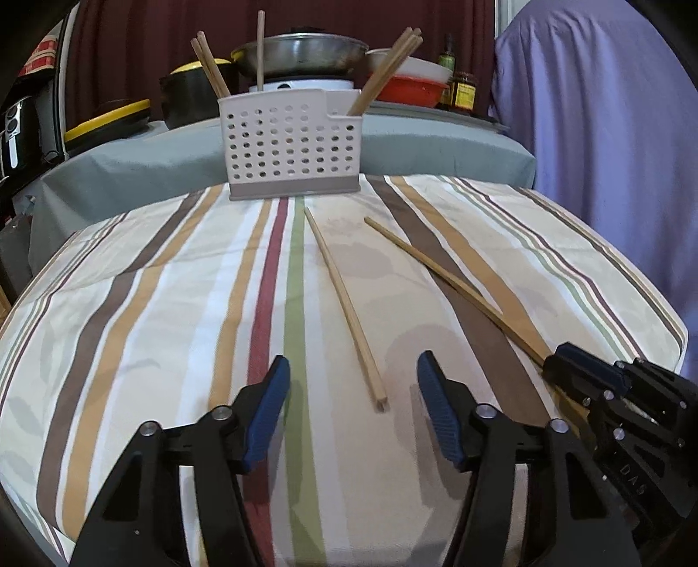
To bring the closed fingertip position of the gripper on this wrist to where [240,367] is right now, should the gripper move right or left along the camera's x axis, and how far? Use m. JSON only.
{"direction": "left", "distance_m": 0.062}

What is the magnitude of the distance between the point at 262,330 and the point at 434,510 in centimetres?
13.6

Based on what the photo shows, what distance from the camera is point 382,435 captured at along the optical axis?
11.1 cm

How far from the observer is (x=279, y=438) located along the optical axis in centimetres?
10.7

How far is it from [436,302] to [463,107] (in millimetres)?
664

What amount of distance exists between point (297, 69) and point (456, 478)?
64.3 cm

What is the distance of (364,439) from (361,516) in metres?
0.04

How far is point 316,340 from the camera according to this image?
0.500 ft

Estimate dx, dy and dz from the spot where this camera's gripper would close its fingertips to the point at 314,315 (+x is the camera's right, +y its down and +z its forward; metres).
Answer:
(-0.024, -0.021, 0.037)

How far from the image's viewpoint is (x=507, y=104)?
0.63 metres

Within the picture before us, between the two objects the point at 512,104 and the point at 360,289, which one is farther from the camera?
the point at 512,104

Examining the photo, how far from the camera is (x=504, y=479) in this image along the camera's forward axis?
0.152 ft

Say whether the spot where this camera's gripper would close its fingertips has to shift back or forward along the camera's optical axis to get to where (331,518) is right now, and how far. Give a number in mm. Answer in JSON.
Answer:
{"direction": "back", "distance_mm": 51}

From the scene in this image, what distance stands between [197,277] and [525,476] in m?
0.26

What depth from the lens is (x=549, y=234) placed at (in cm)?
29.5

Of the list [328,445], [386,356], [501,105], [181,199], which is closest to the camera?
[328,445]

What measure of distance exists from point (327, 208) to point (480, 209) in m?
0.21

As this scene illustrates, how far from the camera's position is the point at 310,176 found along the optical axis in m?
0.33

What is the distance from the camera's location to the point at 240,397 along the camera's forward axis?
8.2cm

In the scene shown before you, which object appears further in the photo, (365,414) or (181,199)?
(181,199)

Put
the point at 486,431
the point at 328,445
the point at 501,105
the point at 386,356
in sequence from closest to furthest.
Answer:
1. the point at 486,431
2. the point at 328,445
3. the point at 386,356
4. the point at 501,105

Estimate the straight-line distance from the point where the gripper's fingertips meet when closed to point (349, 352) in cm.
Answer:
1.7

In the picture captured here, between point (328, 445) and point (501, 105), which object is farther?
point (501, 105)

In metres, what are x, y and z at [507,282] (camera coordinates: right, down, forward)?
(0.133, -0.009, 0.203)

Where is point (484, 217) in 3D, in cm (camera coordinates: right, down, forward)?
(17.3, -9.9, 31.0)

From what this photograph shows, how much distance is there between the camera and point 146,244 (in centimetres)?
24.5

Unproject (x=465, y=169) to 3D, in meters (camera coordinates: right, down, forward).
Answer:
(0.250, -0.275, 0.508)
